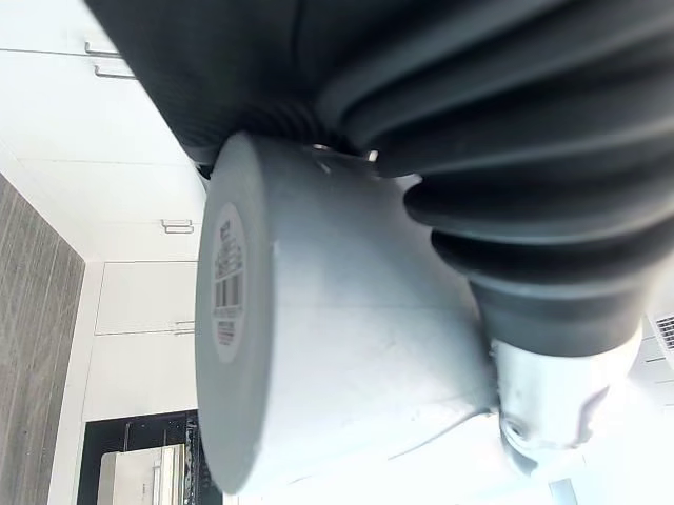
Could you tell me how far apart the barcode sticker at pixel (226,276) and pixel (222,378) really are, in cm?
~2.6 cm
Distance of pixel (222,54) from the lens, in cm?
~6.4 cm
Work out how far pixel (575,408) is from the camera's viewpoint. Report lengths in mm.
~68 mm
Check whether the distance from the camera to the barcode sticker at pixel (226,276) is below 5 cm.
No
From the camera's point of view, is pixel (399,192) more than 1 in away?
Yes
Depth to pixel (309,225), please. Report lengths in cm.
~6.8 cm
